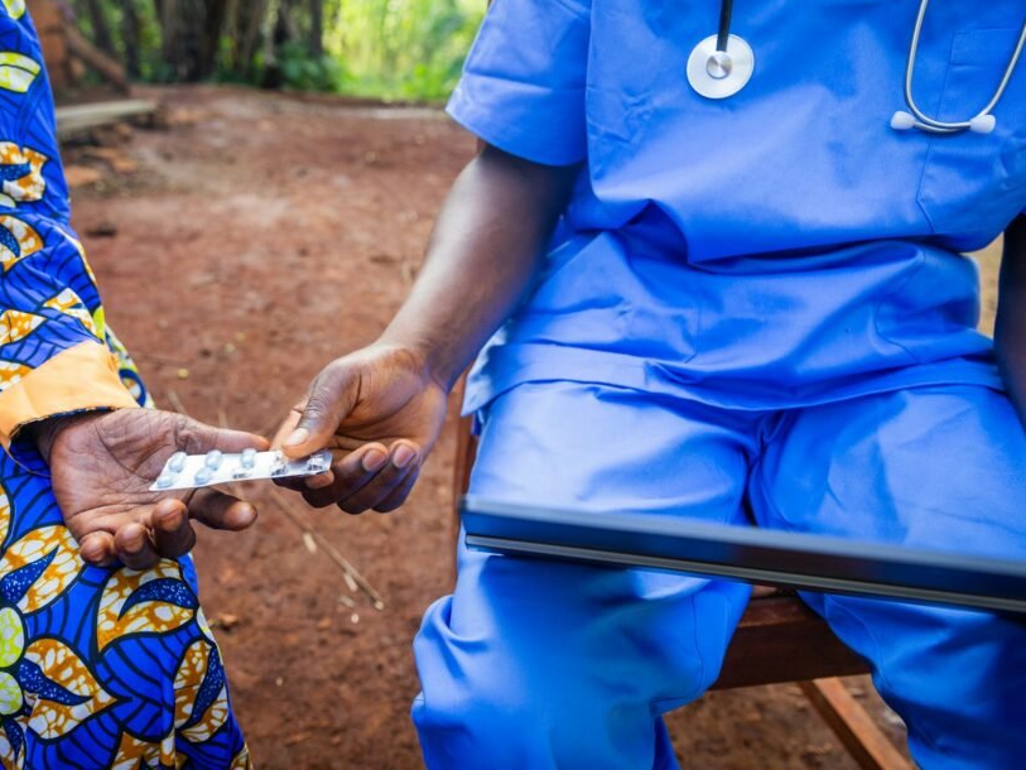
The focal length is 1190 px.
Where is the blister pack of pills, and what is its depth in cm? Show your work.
Position in the image: (235, 467)
Opposite edges: (157, 479), (330, 461)
Span in the image = √((330 − 157)² + (479 − 461)²) = 174 px
Actual span ≈ 9.2 cm
Depth = focal length × actual span / span in the image = 1190 × 9.2 / 174 = 62.9 cm
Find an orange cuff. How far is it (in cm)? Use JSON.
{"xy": [59, 390], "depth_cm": 69.2}
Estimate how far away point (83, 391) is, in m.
0.698
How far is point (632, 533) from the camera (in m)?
0.493
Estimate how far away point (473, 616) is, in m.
0.611
